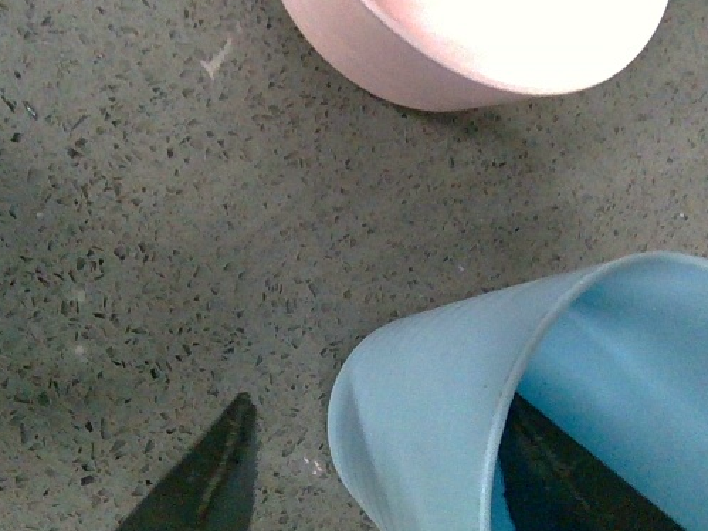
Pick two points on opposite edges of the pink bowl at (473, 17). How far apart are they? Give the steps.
Real size ≈ 9.5 cm
Edges: (294, 22), (659, 22)
Size in the image = 659 - 294 = 365 px
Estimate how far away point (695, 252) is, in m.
0.22
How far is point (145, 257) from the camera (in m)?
0.14
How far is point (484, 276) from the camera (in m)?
0.18
